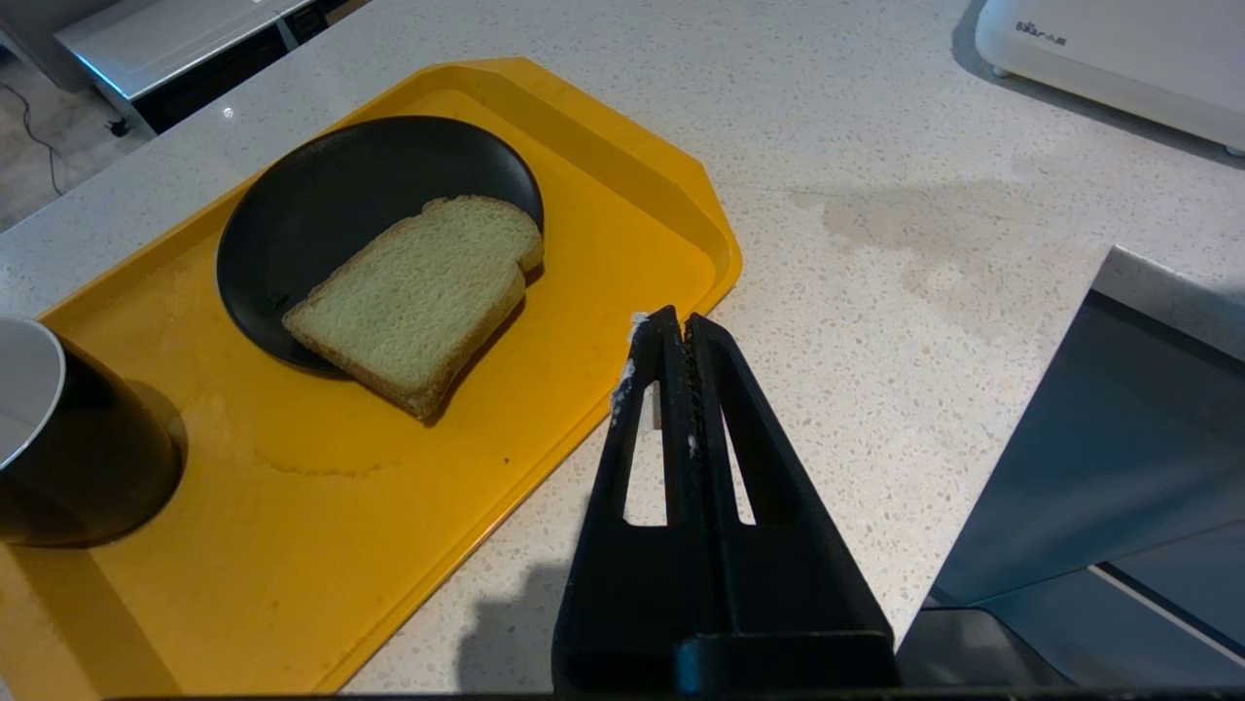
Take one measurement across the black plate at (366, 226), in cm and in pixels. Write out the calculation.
Actual size ≈ 19.9 cm
Opposite edges: (233, 320), (494, 136)
Apparent size = sqrt((494 - 233)^2 + (320 - 136)^2) = 319 px
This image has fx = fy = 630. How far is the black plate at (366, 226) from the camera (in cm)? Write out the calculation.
Distance from the camera = focal length * actual size / apparent size = 630 * 19.9 / 319 = 39.3 cm
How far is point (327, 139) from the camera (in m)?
0.434
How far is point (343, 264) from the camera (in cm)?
39.1
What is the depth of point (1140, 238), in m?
0.410
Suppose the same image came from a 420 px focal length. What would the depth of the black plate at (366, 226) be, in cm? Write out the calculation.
Distance from the camera = focal length * actual size / apparent size = 420 * 19.9 / 319 = 26.2 cm
